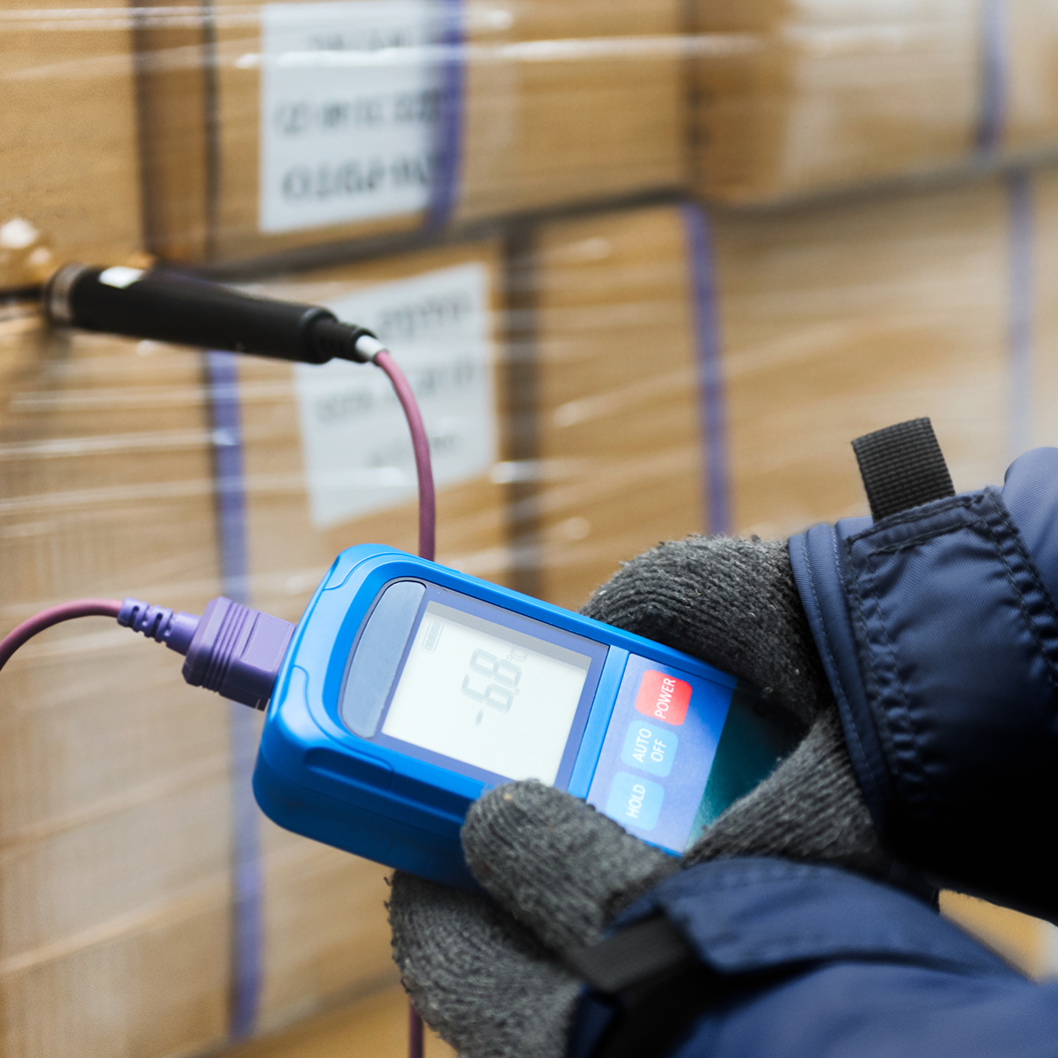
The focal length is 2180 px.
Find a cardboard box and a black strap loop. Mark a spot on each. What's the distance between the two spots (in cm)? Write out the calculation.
Cardboard box: at (346, 506), depth ≈ 76.7 cm
Black strap loop: at (902, 467), depth ≈ 61.9 cm
Gap in the image plane ≈ 17.5 cm
Depth gap = 76.7 - 61.9 = 14.8 cm
Distance = √(gap in the image plane² + depth gap²) = √(17.5² + 14.8²) = 22.9 cm
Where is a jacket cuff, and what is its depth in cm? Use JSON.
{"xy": [959, 691], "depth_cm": 59.3}
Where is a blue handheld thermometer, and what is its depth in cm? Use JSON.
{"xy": [489, 715], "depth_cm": 59.6}
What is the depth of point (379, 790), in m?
0.57
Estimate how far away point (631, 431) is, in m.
0.86
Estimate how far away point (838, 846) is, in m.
0.57
